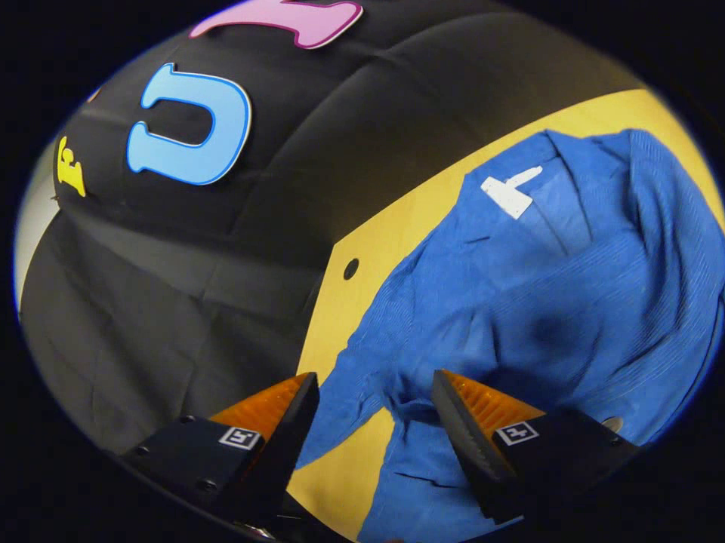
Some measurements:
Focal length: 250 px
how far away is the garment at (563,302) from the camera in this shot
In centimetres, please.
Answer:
13.8
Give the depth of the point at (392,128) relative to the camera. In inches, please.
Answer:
12.5
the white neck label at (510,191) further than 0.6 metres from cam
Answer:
no
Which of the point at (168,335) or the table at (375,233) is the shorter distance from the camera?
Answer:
table at (375,233)
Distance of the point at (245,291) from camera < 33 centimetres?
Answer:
no
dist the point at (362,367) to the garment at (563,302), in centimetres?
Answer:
27.1
